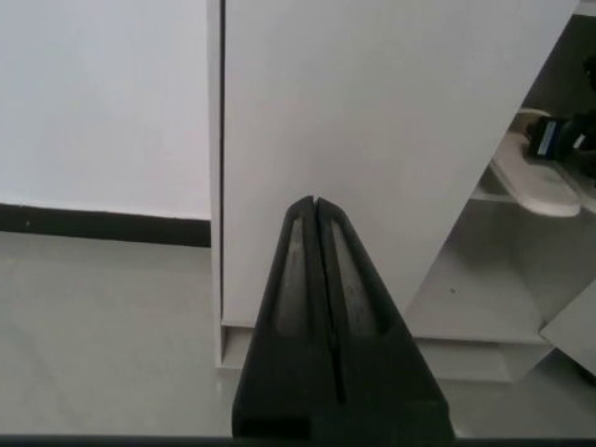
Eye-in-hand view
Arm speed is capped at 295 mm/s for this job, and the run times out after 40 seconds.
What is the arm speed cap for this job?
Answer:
The arm speed is capped at 295 mm/s.
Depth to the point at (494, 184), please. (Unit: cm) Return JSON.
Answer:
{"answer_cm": 50.7}
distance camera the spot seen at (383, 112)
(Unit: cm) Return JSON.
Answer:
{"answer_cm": 36.3}
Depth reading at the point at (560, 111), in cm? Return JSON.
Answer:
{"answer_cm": 64.6}
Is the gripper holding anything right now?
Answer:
No, its dark fingers are closed together with nothing visible between them.
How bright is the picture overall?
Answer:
It is fairly dim and muted, with the wall at the upper left looking brightest.
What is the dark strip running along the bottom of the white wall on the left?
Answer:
It is a black baseboard where the wall meets the floor.
